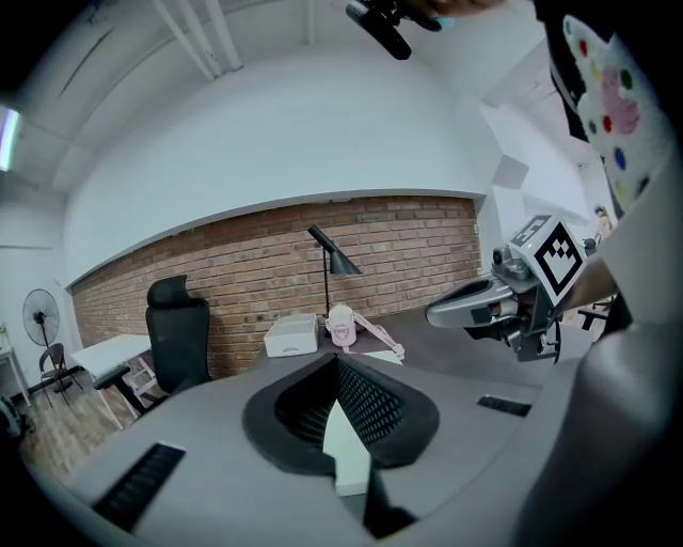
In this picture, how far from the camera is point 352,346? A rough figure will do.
Its depth is about 61 cm.
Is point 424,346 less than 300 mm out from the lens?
no
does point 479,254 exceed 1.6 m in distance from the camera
no
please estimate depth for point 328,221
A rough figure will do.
The depth is 87 cm.
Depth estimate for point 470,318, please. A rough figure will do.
Looks like 14 cm.
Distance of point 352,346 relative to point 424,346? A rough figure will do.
About 27 cm.
